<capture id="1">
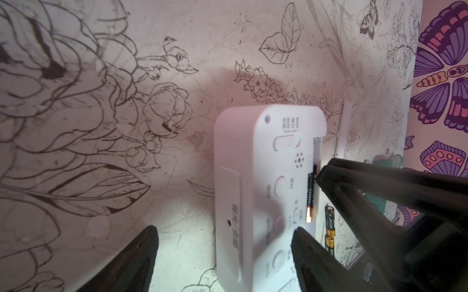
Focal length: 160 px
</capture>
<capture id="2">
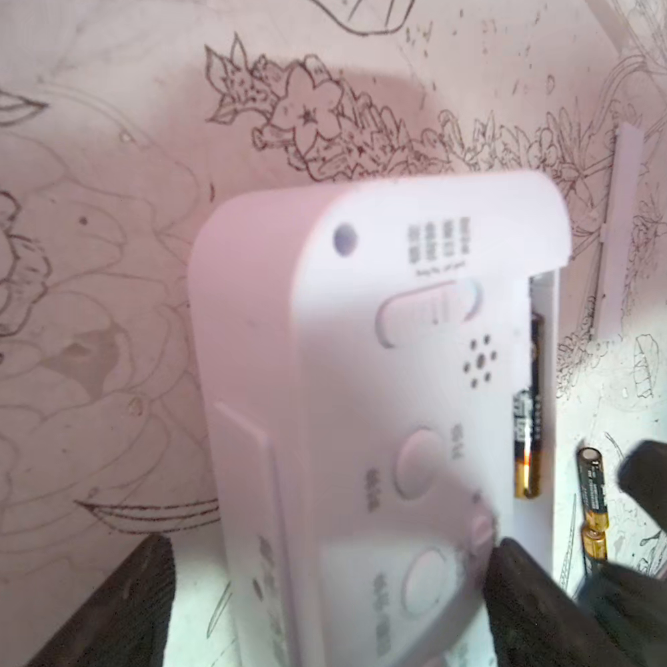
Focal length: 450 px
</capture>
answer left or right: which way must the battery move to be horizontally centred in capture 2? left
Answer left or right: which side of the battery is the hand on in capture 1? left
